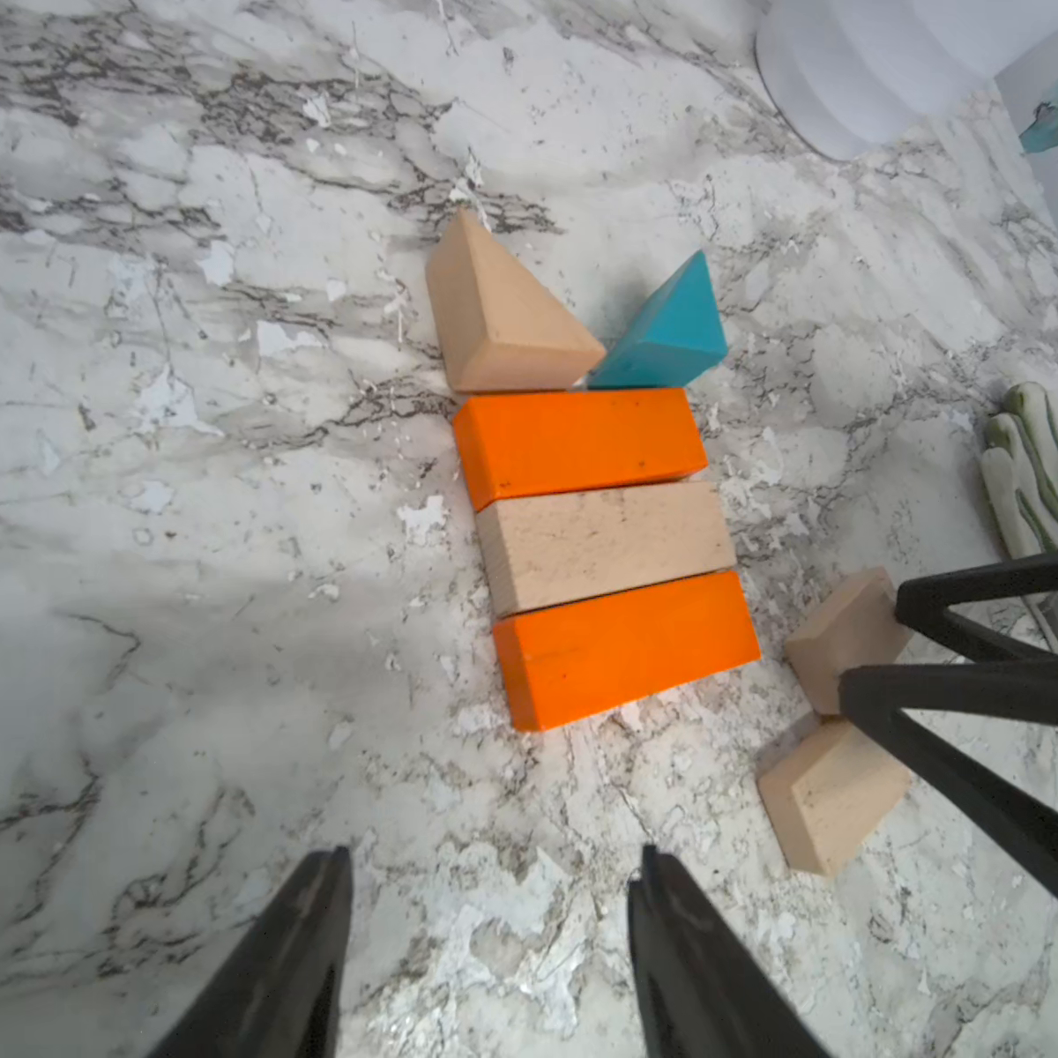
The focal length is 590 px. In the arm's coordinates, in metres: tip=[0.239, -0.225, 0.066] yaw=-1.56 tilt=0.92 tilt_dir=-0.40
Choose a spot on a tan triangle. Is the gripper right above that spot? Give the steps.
Tan triangle: pixel (501, 312)
Spot straight below the gripper: (376, 835)
Gap right in the picture ≈ 0.017 m
Gap up in the picture ≈ 0.124 m
Picture right, in the arm's axes = (cos(yaw), sin(yaw)) = (cos(-1.56), sin(-1.56)) = (0.011, -1.000)
Picture up, in the arm's axes = (-sin(yaw), cos(yaw)) = (1.000, 0.011)
Move = gap right × picture right + gap up × picture up = 0.017 × (0.011, -1.000) + 0.124 × (1.000, 0.011) = (0.124, -0.016) m
Goal = tip + move = (0.239, -0.225) + (0.124, -0.016) = (0.363, -0.241) m
Distance to move = √(0.124² + (-0.016)²) = 0.125 m
Lined up (within 0.02 m)? 0.125 ≥ 0.02, so no
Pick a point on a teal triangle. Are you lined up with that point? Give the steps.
Teal triangle: pixel (661, 330)
Spot straight below the gripper: (376, 835)
Gap right in the picture ≈ 0.075 m
Gap up in the picture ≈ 0.137 m
Picture right, in the arm's axes = (cos(yaw), sin(yaw)) = (cos(-1.56), sin(-1.56)) = (0.011, -1.000)
Picture up, in the arm's axes = (-sin(yaw), cos(yaw)) = (1.000, 0.011)
Move = gap right × picture right + gap up × picture up = 0.075 × (0.011, -1.000) + 0.137 × (1.000, 0.011) = (0.138, -0.073) m
Goal = tip + move = (0.239, -0.225) + (0.138, -0.073) = (0.377, -0.298) m
Distance to move = √(0.138² + (-0.073)²) = 0.156 m
Lined up (within 0.02 m)? 0.156 ≥ 0.02, so no
